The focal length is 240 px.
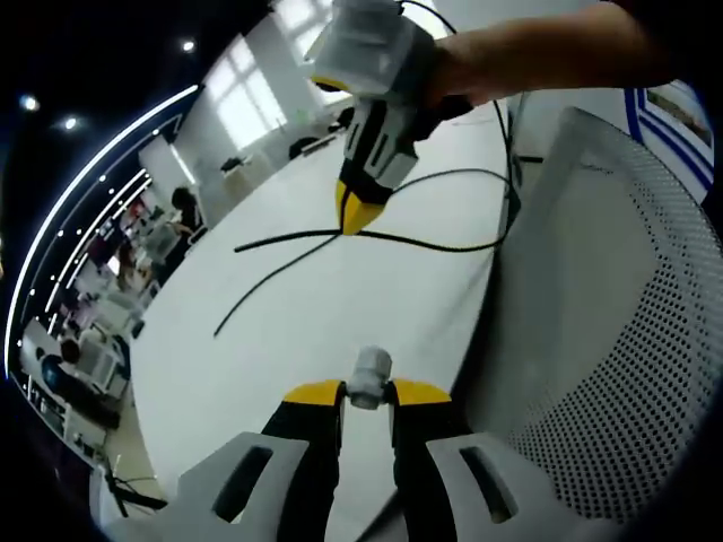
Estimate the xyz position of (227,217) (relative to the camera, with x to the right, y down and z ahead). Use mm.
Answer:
(-669, -270, 1002)

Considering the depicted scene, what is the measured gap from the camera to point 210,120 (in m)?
2.736

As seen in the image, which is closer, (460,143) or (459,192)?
(459,192)

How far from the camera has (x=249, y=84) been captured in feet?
7.093

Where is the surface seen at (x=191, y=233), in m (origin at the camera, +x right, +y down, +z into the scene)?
(-1.673, -0.383, 1.836)

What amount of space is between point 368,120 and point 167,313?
2.816 ft

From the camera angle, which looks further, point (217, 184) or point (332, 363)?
point (217, 184)

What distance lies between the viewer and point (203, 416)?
29.2 centimetres

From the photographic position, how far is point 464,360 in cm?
23.9

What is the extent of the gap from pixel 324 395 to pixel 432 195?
1.555 feet

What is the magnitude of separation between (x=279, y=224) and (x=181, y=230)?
197.4 centimetres

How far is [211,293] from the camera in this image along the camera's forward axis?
1.818 feet

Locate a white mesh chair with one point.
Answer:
(616, 283)

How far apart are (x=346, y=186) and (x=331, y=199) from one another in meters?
0.464

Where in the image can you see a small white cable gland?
[369,378]

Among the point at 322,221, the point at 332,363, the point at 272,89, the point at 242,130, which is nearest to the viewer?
the point at 332,363

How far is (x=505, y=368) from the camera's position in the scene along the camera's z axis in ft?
0.696

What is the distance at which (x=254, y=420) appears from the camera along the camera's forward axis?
26.7 centimetres

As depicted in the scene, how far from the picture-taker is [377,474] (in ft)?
0.594
